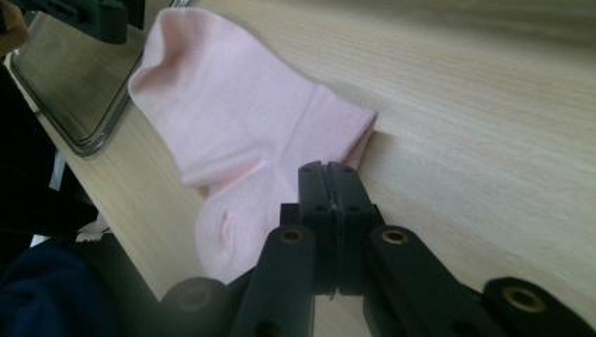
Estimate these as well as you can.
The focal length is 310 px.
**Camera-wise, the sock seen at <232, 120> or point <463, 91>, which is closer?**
point <463, 91>

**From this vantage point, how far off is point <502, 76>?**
10.6cm

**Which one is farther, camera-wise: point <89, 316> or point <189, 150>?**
point <89, 316>

